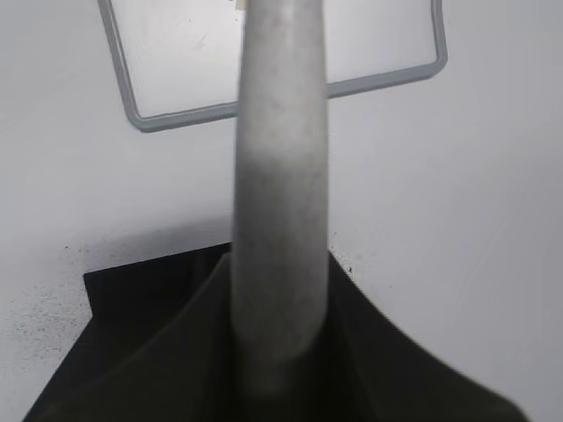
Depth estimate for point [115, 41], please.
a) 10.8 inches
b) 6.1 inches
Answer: a)
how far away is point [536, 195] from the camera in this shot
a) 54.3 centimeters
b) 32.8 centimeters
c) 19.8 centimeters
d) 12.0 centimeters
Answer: b)
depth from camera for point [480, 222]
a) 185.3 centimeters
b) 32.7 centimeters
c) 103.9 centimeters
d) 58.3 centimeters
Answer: b)
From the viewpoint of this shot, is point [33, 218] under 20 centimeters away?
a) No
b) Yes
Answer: a)
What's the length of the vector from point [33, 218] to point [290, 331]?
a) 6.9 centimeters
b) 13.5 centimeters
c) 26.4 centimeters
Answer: c)
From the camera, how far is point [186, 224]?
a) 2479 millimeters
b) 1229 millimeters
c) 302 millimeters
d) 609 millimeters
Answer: c)
